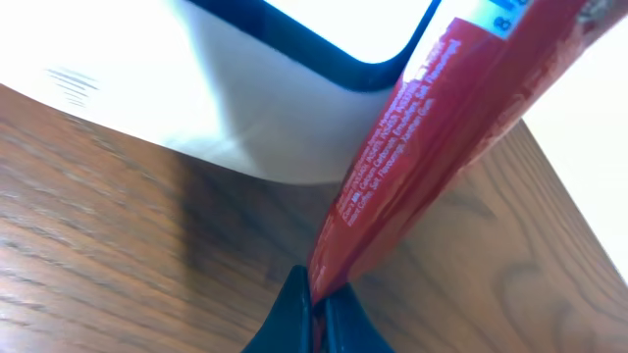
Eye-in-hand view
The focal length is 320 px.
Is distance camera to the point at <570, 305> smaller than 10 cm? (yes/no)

No

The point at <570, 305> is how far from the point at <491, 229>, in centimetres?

Roughly 14.7 cm

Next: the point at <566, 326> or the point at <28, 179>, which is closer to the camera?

The point at <28, 179>

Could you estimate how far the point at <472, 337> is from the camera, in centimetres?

Roughly 20.5 cm

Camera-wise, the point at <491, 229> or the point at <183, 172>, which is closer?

The point at <183, 172>

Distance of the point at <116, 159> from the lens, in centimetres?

Roughly 10.1 cm

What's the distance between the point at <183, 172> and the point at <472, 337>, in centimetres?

Roughly 20.6 cm

